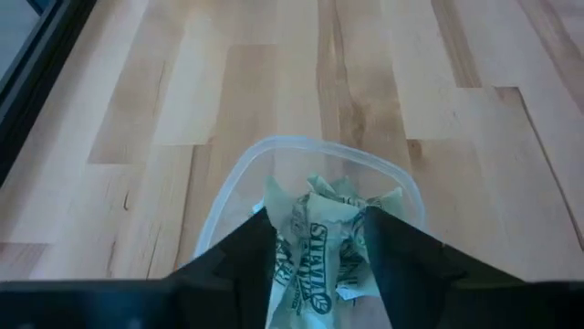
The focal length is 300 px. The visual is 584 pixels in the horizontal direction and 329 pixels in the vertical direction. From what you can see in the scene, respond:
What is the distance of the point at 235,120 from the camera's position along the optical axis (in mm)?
212

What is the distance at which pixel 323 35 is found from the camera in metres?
0.247

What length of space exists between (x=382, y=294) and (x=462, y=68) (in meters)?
0.202

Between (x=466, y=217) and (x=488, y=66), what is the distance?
127mm

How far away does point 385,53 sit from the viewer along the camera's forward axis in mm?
234

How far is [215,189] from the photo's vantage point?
7.40 inches

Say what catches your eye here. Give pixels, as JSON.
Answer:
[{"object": "clear tub", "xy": [290, 164]}]

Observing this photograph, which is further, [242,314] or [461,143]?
[461,143]

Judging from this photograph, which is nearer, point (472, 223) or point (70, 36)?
point (472, 223)

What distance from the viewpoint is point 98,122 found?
0.218m

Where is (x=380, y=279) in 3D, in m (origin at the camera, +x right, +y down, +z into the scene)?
(0.026, 0.034, 0.090)

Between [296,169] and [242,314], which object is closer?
[242,314]

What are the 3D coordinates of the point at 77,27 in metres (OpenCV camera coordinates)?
(-0.196, -0.125, 0.263)

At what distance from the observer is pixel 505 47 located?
0.231 metres

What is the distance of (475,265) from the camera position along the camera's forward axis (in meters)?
0.064

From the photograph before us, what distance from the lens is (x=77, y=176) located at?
0.647 feet

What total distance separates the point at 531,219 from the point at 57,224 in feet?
0.937

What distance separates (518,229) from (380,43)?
165 millimetres
